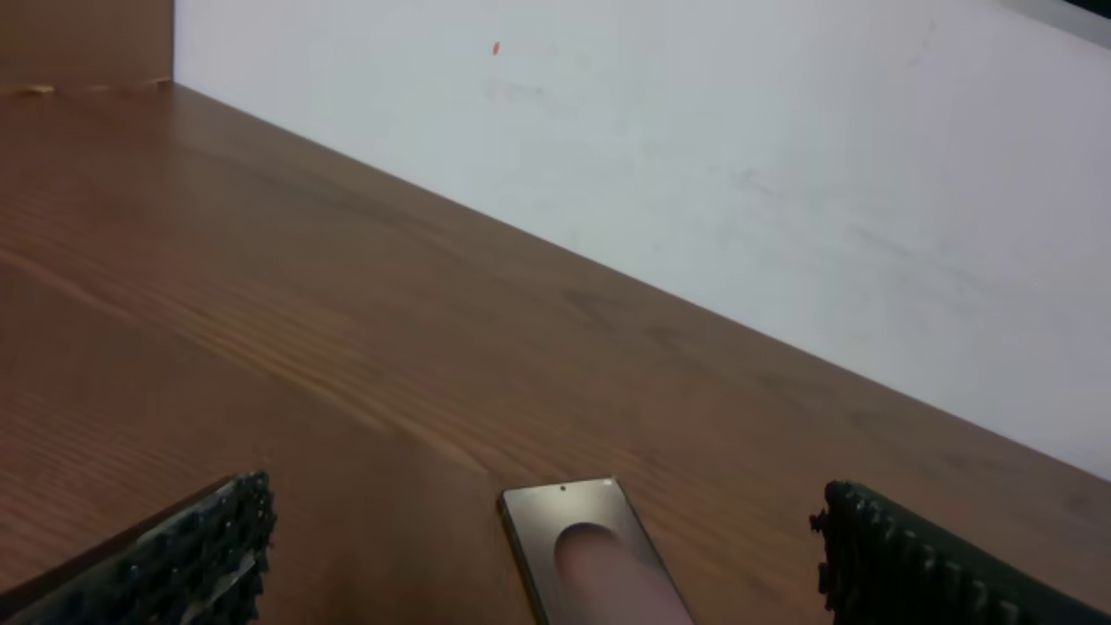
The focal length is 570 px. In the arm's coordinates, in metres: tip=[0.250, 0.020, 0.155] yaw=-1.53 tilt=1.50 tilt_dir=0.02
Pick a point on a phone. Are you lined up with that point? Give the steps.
Phone: at (596, 578)
Where the gripper would land if lowered vertically: below the picture
Error right in the picture: about 0.079 m
Error up in the picture: about 0.112 m
Picture right, in the arm's axes = (cos(yaw), sin(yaw)) = (cos(-1.53), sin(-1.53)) = (0.041, -0.999)
Picture up, in the arm's axes = (-sin(yaw), cos(yaw)) = (0.999, 0.041)
Move = error right * picture right + error up * picture up = 0.079 * (0.041, -0.999) + 0.112 * (0.999, 0.041) = (0.115, -0.074) m
Target = tip + move = (0.250, 0.020) + (0.115, -0.074) = (0.365, -0.054) m
Distance to move = sqrt(0.115^2 + (-0.074)^2) = 0.137 m
Lined up (within 0.02 m)? 0.137 >= 0.02, so no
